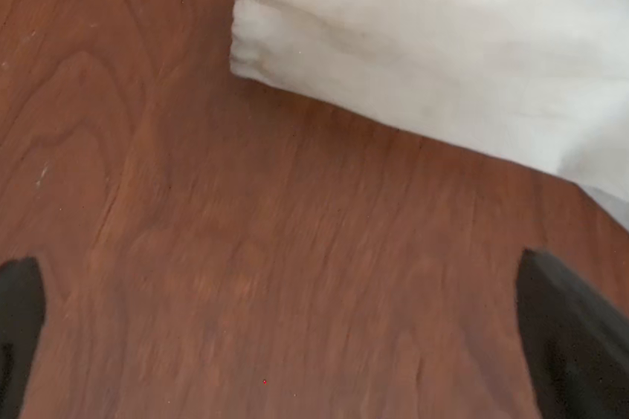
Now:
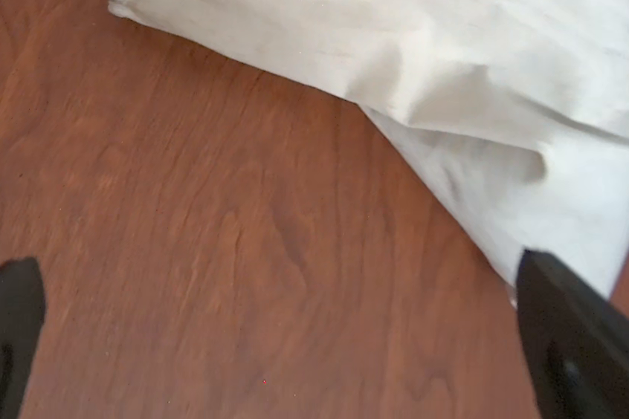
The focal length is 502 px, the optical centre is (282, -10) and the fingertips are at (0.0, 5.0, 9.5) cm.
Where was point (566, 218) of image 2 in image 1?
out of view
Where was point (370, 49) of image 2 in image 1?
[597, 107]
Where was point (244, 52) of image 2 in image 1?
[407, 117]
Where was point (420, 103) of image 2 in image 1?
out of view
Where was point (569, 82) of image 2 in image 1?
out of view
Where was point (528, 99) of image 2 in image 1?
out of view
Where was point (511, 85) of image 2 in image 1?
out of view
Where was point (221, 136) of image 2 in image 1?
[381, 224]
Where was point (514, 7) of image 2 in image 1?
out of view
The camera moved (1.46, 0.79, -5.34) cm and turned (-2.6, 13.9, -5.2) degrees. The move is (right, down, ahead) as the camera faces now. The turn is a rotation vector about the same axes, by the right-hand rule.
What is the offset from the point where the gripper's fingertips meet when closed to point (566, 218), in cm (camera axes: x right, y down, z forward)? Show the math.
In image 1: out of view, so can't triangulate
Estimated depth ≈ 21.0 cm
Right of the camera ≈ 11.9 cm
Down from the camera ≈ 9.0 cm
Offset = (right, down, depth) − fingertips = (11.9, 9.0, 21.0) − (0.0, 5.0, 9.5) = (11.9, 4.0, 11.5) cm
Between the fingers? no
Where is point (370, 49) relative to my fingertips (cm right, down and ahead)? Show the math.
In image 1: (597, 107)
Lens distortion: small
Without the rotation = (597, 107) rotated by (2.6, -13.9, 5.2) degrees = (436, 92)
Shift in x = 436 − 370 = 66 px
Pixels from centre = 436 − 282 = 154 px
Depth = (focal length × move right − pixels from centre × move ahead) / shift = (502 × 1.46 − 154 × (-5.34)) / 66 = (732.92 − (-822.36)) / 66 = 1555.28 / 66 = 23.6 cm
Right of the camera ≈ 4.1 cm
Down from the camera ≈ 2.6 cm
Offset = (right, down, depth) − fingertips = (4.1, 2.6, 23.6) − (0.0, 5.0, 9.5) = (4.1, -2.4, 14.1) cm
Between the fingers? no
